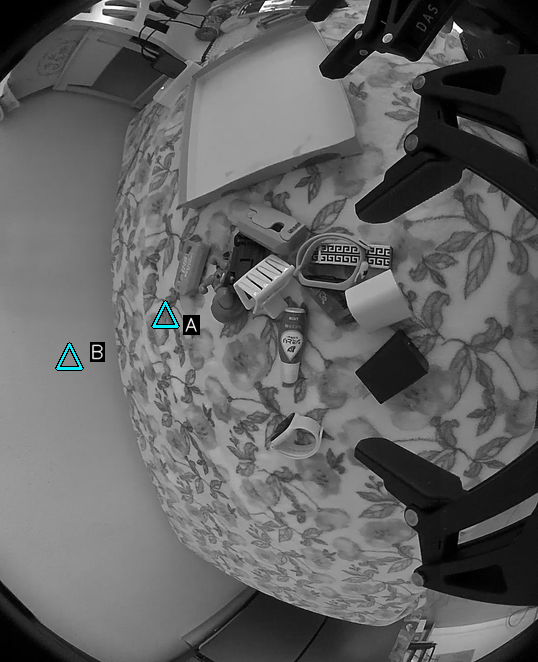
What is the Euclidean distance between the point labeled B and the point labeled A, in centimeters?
30
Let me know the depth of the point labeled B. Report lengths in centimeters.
41
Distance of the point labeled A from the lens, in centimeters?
36
